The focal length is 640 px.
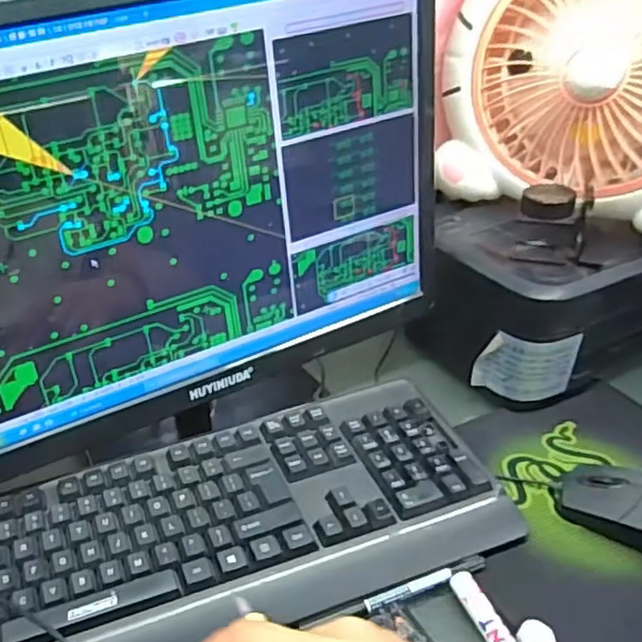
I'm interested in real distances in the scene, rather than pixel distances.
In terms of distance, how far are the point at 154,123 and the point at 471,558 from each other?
1.186ft

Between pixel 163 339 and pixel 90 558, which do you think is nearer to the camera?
pixel 90 558

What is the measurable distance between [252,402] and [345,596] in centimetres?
21.4

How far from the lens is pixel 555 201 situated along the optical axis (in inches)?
21.84

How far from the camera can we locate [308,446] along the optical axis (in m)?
0.50

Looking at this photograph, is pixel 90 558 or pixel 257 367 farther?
pixel 257 367

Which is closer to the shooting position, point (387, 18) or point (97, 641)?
point (97, 641)

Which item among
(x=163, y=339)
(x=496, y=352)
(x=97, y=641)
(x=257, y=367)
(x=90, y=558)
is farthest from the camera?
(x=496, y=352)

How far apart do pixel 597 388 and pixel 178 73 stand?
0.46 meters

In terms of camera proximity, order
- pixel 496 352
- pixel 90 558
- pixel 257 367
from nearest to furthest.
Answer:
pixel 90 558, pixel 257 367, pixel 496 352

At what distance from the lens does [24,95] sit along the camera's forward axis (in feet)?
1.19

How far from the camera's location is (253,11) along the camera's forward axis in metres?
0.43

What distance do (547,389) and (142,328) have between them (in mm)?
358

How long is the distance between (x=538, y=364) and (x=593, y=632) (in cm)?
21.5

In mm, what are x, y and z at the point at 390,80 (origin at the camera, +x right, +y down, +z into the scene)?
(45, -180, 508)

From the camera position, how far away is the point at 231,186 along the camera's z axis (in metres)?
0.46

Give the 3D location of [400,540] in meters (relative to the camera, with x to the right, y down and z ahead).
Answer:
(0.050, 0.154, 0.453)

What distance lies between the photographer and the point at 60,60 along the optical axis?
366mm

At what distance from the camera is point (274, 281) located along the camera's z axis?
19.90 inches

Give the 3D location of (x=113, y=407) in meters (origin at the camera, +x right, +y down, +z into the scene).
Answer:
(-0.160, 0.066, 0.460)

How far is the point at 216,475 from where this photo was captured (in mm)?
465

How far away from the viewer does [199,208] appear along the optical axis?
0.45 metres

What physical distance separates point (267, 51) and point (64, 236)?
18.6 centimetres
